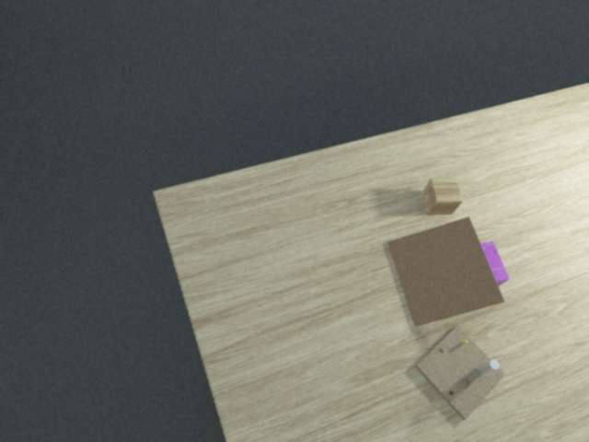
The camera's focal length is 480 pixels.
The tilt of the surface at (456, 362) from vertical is 90 deg.
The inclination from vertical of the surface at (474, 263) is 65 deg.
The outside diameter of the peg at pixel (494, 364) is 0.5 inches.
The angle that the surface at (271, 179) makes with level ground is 0 deg.
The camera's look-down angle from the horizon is 61 deg.
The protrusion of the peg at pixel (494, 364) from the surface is 1.7 inches.
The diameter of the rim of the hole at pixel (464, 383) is 0.5 inches.
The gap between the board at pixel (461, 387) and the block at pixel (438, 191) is 7.1 inches.
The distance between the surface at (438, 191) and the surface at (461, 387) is 11.3 inches.
